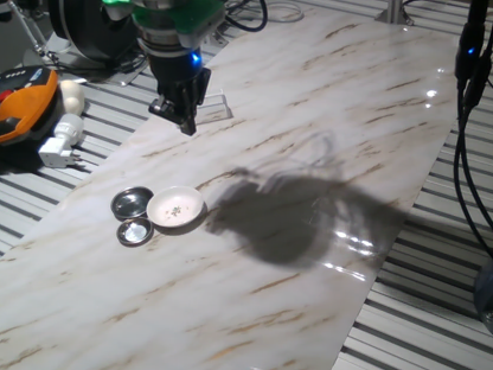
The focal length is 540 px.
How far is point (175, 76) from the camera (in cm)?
76.6
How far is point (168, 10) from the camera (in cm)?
69.4
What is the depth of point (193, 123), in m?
0.88
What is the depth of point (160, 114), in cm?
79.2
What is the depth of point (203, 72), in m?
0.85
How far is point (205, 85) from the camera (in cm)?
86.5
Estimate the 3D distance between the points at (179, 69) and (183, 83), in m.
0.05
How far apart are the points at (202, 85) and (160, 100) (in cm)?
9.0
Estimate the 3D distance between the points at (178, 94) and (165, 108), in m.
0.03
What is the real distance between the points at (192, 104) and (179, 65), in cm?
10.5
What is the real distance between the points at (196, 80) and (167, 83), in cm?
5.7
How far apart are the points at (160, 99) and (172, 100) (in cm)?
1.9
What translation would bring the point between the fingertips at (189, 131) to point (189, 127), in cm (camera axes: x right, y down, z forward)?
0.5, -0.2, -2.4
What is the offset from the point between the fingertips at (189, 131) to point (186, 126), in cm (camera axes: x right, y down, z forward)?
0.2, -0.4, -2.5
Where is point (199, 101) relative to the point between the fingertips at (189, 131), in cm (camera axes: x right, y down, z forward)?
2.4, -4.3, -2.9
